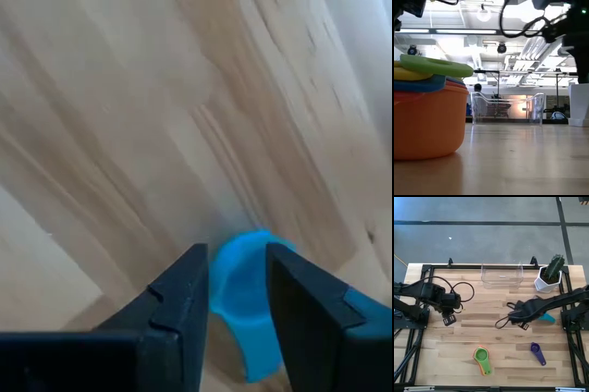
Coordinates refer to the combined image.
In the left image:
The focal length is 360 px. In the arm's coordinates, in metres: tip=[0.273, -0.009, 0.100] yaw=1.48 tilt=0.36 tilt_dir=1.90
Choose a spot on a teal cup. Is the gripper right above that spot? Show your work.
Teal cup: at (241, 311)
Spot straight below the gripper: (163, 189)
Gap right in the picture ≈ 0.043 m
Gap up in the picture ≈ -0.077 m
Picture right, in the arm's axes = (cos(yaw), sin(yaw)) = (cos(1.48), sin(1.48)) = (0.091, 0.996)
Picture up, in the arm's axes = (-sin(yaw), cos(yaw)) = (-0.996, 0.091)
Move = gap right * picture right + gap up * picture up = 0.043 * (0.091, 0.996) + (-0.077) * (-0.996, 0.091) = (0.081, 0.036) m
Target = tip + move = (0.273, -0.009) + (0.081, 0.036) = (0.354, 0.027) m
Length of the move = sqrt(0.081^2 + 0.036^2) = 0.089 m
Lined up (within 0.02 m)? 0.089 >= 0.02, so no
